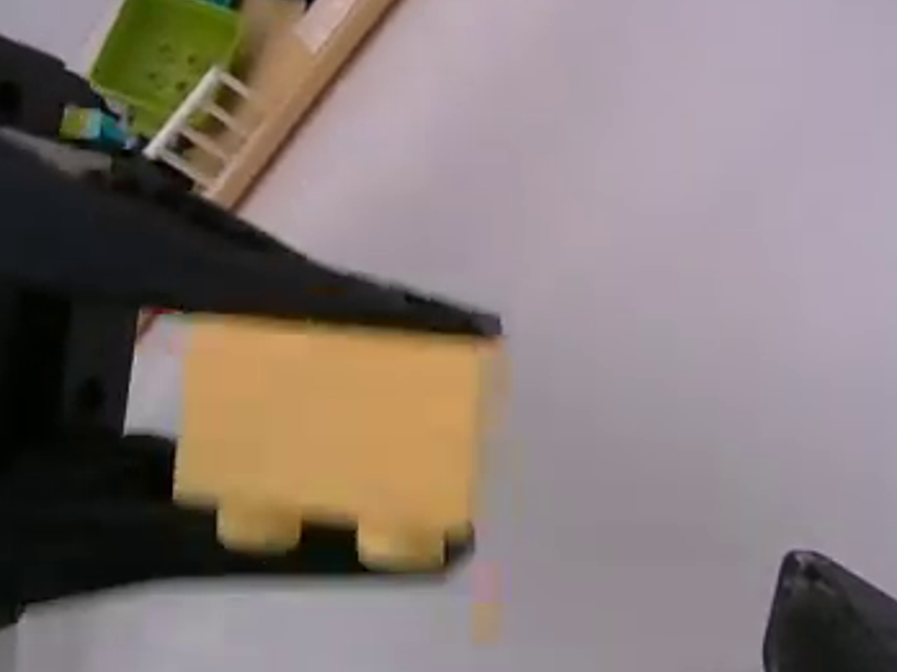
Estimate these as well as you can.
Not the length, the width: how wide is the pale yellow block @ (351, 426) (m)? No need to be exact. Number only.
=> 0.02
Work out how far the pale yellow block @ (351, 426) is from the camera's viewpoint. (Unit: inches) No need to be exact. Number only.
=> 4
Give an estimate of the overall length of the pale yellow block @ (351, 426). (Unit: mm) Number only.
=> 32
